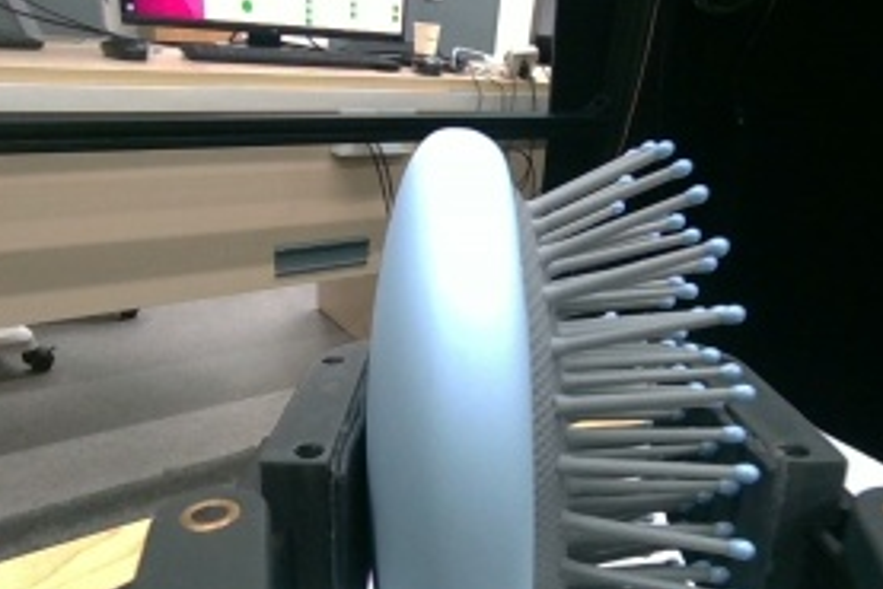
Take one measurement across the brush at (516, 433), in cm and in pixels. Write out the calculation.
Real size ≈ 4.6 cm
Edges: (372, 436), (745, 429)
Size in the image = √((745 - 372)² + (436 - 429)²) = 373 px
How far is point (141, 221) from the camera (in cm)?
121.3
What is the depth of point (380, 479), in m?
0.077
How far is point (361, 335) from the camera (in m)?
1.919
